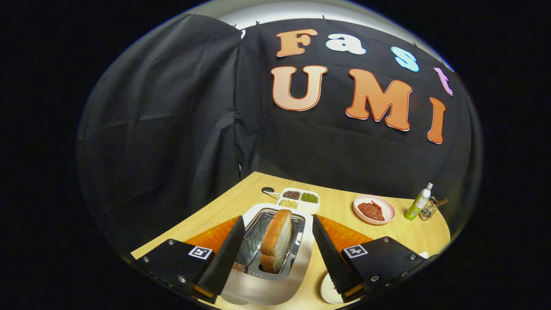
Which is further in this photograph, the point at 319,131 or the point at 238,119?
the point at 238,119

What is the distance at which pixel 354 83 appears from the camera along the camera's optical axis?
53.6 centimetres

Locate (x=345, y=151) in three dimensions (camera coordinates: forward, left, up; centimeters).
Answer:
(69.1, -35.2, 5.8)

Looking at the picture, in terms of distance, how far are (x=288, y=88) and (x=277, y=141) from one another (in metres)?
0.383

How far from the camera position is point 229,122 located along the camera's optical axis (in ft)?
2.741

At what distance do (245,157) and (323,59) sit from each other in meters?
0.892

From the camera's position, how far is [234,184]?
985 mm

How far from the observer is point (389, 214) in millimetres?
412

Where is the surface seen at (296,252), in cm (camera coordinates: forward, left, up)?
(14.4, -2.2, -13.6)

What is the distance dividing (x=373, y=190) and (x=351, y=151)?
0.967 feet

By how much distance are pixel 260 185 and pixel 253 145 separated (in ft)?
1.430

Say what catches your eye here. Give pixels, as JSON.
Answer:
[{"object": "toaster", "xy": [269, 275]}]

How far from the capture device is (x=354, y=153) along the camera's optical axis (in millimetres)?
670

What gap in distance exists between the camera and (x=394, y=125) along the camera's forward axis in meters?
0.512

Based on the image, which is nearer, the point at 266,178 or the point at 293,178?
the point at 266,178

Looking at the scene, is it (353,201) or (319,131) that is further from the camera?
(319,131)

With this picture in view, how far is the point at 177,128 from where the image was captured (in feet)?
1.843

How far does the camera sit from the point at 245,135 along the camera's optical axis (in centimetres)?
92.8
